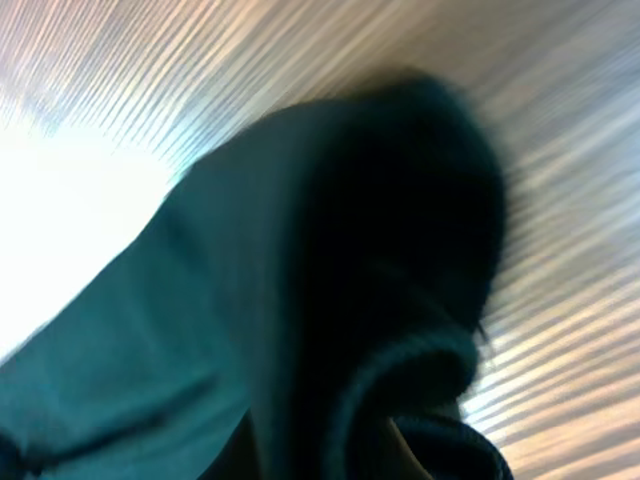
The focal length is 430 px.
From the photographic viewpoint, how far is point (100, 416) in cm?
27.3

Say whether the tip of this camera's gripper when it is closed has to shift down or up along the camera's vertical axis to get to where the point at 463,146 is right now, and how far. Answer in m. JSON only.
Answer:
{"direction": "up", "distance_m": 0.071}

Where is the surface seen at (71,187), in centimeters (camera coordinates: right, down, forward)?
(-13.5, -2.9, 23.0)

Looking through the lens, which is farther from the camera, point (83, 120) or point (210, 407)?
point (210, 407)

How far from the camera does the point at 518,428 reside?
0.21 meters

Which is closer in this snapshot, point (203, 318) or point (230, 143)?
point (230, 143)

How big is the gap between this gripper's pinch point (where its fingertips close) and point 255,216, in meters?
0.11

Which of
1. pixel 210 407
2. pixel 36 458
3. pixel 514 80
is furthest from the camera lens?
pixel 36 458

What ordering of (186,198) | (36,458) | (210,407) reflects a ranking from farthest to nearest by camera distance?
(36,458) > (210,407) > (186,198)

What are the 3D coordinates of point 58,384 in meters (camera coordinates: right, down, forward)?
(-0.173, 0.096, 0.280)

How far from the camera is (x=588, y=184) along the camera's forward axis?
0.17m

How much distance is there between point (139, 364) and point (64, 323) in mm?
61

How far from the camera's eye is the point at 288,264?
7.24 inches

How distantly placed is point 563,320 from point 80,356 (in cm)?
26.9

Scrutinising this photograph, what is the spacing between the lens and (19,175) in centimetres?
23.7

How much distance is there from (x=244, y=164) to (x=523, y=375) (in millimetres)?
160

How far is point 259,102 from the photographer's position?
0.19 metres

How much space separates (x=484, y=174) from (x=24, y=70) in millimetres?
224

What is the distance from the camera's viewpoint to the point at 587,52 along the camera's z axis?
0.495ft

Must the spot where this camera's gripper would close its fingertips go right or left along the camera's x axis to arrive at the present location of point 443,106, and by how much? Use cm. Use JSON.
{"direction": "right", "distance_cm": 5.0}

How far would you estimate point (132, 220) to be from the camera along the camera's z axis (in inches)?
8.96

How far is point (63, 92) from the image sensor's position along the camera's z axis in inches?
8.25

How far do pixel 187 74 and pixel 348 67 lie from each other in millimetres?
73

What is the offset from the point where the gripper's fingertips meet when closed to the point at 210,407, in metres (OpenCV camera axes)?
(-0.059, 0.059, 0.144)

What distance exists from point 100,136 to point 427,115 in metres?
0.16

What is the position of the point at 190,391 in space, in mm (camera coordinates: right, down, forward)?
(-73, 85, 240)
